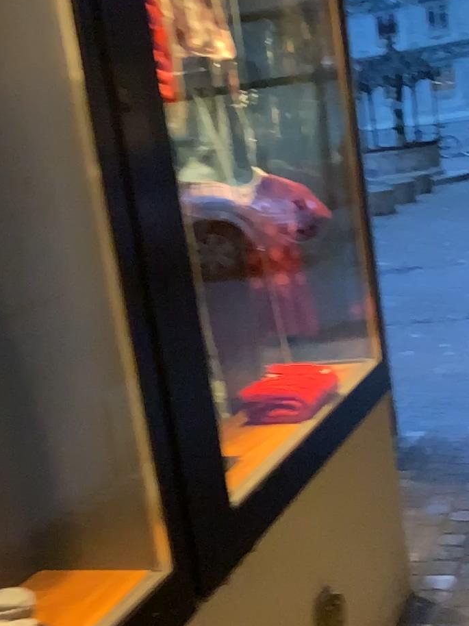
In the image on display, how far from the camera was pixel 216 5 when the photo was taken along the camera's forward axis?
255 centimetres

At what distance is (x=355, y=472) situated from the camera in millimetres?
2501

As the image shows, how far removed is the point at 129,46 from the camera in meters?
1.72

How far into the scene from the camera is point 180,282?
178cm

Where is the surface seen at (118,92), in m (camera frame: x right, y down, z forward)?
(-0.18, -0.34, 1.71)

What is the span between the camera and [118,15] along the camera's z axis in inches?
67.6

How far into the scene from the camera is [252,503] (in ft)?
6.46

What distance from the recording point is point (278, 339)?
2.91 meters

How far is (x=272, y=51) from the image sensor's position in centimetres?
403

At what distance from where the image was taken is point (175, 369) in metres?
1.76
